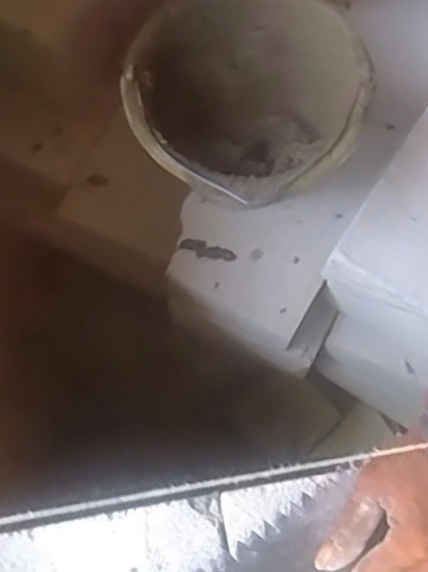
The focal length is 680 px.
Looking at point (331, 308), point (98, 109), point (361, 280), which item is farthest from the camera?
point (98, 109)

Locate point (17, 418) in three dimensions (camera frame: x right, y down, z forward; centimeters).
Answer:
(-39.5, 26.6, 135.1)

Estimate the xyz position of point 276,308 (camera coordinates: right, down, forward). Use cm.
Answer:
(7.4, 2.7, 81.2)

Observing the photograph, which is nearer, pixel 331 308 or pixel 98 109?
pixel 331 308

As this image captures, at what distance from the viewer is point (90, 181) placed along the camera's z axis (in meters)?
0.955

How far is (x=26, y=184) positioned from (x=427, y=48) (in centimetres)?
63.0

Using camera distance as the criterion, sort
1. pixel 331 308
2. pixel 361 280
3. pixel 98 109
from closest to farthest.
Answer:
pixel 361 280 → pixel 331 308 → pixel 98 109

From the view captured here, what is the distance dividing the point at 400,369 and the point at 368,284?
16.9 centimetres

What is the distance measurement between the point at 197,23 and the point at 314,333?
0.397 metres

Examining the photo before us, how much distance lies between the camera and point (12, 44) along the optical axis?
995mm

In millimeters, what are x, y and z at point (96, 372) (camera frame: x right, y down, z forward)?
(-273, 201, 1561)

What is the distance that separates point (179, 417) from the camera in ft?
5.184

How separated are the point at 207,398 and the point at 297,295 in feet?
2.818

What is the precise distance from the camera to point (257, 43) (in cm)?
78.4

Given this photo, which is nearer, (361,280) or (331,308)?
(361,280)

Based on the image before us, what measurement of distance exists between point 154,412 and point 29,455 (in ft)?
1.056

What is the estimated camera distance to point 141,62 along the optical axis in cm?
73.8

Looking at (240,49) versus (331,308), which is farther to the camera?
(331,308)

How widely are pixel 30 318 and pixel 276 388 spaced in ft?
2.036

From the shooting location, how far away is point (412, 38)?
0.969 m

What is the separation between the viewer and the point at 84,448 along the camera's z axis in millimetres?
1422

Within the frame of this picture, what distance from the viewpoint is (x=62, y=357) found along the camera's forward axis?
5.027 feet

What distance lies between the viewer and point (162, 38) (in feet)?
2.429
